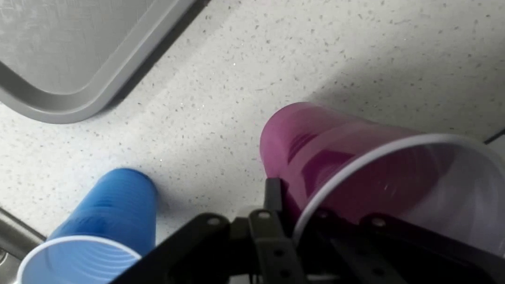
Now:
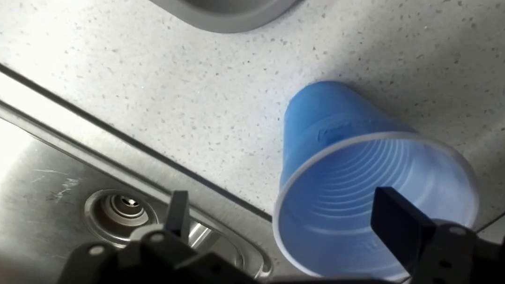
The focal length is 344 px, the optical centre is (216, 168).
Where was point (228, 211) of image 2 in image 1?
hidden
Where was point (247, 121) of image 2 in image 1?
[66, 186]
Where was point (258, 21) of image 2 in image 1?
[71, 117]
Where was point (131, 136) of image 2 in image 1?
out of view
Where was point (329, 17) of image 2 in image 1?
[130, 124]
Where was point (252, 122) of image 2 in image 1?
[71, 187]
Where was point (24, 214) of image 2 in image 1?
out of view
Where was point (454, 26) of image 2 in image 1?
[218, 150]
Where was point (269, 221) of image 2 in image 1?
hidden
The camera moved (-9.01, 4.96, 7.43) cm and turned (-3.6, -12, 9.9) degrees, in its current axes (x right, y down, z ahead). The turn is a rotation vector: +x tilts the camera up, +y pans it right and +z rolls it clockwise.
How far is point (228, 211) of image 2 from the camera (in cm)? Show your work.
In image 1: hidden, so can't triangulate
Depth: about 31.3 cm
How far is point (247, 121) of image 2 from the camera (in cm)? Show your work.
In image 1: (66, 186)
Lens distortion: small
Without the rotation = (66, 186) rotated by (3.6, 12, -9.9) degrees = (149, 182)
Shift in x = 149 - 247 = -98 px
Pixels from centre = 149 - 216 = -67 px
Depth = (focal length * move right - pixels from centre * move ahead) / shift = (344 * (-9.01) - (-67) * 7.43) / (-98) = (-3099.44 - (-497.81)) / (-98) = -2601.63 / (-98) = 26.5 cm
